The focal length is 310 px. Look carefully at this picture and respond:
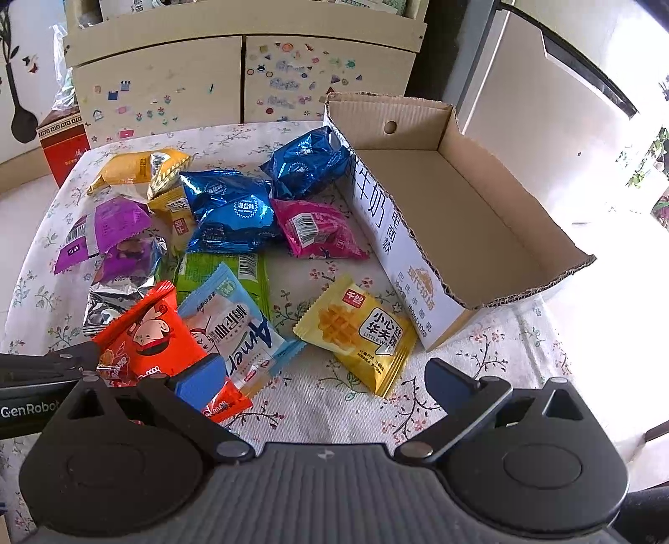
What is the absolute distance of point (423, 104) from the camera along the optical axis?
34.9cm

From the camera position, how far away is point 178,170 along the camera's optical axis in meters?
0.29

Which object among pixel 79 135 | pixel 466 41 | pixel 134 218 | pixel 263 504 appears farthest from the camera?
pixel 79 135

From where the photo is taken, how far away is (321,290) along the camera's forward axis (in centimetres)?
25.5

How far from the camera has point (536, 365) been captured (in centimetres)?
24.2

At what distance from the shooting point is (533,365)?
0.792ft

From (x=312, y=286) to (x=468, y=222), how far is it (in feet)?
0.68

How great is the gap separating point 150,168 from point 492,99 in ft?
1.57

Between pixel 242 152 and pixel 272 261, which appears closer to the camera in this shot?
pixel 272 261

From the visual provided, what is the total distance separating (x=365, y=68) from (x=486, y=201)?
27.1 centimetres

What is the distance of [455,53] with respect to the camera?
0.39m

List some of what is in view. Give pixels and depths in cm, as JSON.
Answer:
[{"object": "yellow waffle packet", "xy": [360, 331], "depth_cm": 22.4}, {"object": "pink packet", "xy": [318, 230], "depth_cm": 24.7}, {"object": "green packet", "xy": [247, 268], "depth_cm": 24.6}, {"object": "light blue packet", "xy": [234, 327], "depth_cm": 20.7}, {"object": "cardboard box", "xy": [473, 218], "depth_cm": 33.7}]

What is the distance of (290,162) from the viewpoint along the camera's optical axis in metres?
0.28

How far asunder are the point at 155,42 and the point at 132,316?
1.233 feet

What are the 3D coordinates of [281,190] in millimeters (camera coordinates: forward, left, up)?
(285, 42, 91)

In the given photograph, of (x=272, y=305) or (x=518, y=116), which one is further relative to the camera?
(x=518, y=116)

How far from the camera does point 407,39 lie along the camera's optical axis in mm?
354

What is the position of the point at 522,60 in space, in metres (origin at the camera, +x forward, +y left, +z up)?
(0.301, -0.294, 0.335)
